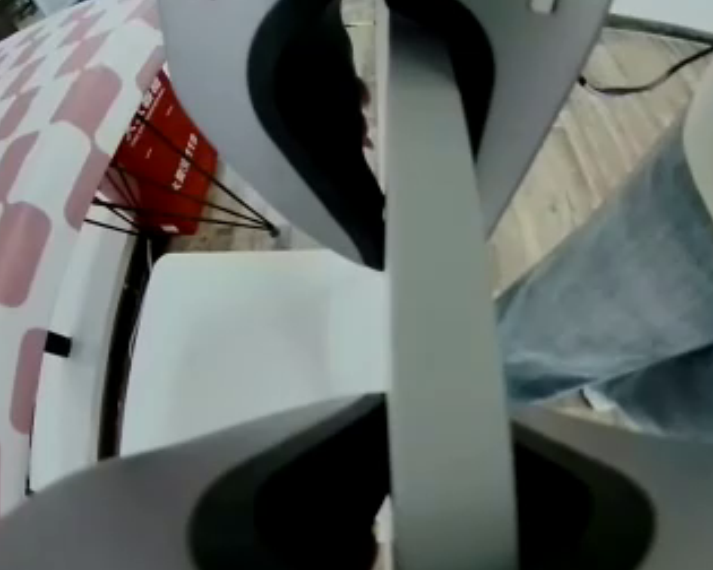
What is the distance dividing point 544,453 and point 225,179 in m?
1.223

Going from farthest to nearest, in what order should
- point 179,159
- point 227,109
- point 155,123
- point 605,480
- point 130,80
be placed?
1. point 179,159
2. point 155,123
3. point 130,80
4. point 227,109
5. point 605,480

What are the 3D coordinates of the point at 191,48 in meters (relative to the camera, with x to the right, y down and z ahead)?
(-0.037, -0.049, 0.060)

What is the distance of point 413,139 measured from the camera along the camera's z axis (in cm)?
7.4

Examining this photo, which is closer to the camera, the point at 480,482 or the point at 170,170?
the point at 480,482

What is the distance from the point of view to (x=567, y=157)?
96.9 centimetres

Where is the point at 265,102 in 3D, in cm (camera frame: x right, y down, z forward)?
(-2.2, -4.1, 7.0)

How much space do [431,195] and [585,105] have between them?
1.466m

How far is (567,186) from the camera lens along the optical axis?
93.3 centimetres

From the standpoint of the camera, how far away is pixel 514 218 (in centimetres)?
92.8

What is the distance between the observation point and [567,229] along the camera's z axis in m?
0.887

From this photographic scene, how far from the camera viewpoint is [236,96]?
6.8cm

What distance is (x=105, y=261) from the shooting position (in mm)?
970

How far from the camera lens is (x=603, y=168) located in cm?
93.1

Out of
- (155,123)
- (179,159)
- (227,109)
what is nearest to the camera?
(227,109)

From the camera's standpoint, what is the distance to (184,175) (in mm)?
965

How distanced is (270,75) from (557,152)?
122.1 cm

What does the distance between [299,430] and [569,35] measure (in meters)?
0.108

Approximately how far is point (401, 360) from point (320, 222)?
0.054m

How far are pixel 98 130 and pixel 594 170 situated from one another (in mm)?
1264

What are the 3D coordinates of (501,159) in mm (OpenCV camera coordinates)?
(36, -31, 76)

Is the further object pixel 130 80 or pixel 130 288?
pixel 130 288

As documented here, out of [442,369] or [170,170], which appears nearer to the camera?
[442,369]
